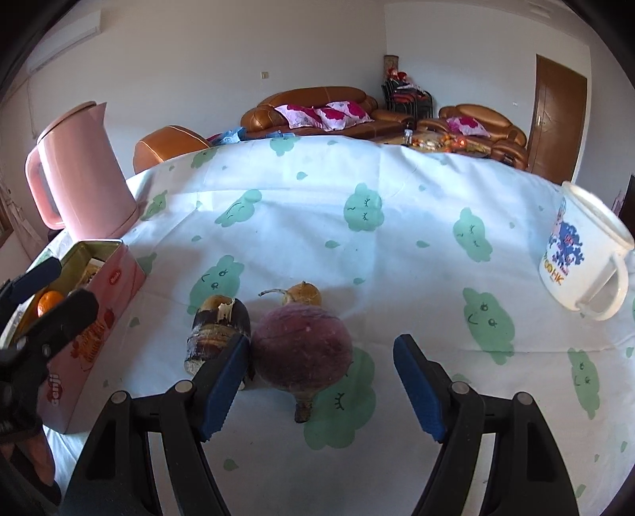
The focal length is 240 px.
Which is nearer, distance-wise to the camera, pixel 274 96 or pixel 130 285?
pixel 130 285

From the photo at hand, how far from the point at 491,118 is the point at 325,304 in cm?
373.1

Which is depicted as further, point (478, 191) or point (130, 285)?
point (478, 191)

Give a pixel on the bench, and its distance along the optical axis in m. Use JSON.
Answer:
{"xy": [397, 246], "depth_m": 0.212}

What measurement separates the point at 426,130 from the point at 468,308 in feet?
10.360

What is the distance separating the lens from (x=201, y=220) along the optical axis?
0.273 metres

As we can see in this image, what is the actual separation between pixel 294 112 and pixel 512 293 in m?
2.447

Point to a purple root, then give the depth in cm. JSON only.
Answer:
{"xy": [301, 351], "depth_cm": 10.2}

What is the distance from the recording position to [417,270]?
0.618ft

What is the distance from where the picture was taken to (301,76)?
228.9 cm

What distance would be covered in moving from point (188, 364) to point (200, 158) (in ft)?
1.070

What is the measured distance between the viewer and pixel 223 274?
0.652 feet

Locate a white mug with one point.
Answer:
(584, 258)

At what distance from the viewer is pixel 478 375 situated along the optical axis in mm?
118

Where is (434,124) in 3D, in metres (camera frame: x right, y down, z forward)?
(1.478, -1.931, 2.465)

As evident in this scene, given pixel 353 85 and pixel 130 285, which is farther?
pixel 353 85

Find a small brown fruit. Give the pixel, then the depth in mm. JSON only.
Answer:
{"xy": [303, 293], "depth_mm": 155}

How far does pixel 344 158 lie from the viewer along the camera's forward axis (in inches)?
10.33

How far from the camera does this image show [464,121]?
7.461 feet

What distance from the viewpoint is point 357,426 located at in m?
0.109

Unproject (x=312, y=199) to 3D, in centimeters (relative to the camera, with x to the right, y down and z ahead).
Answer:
(-0.9, -8.4, 26.9)
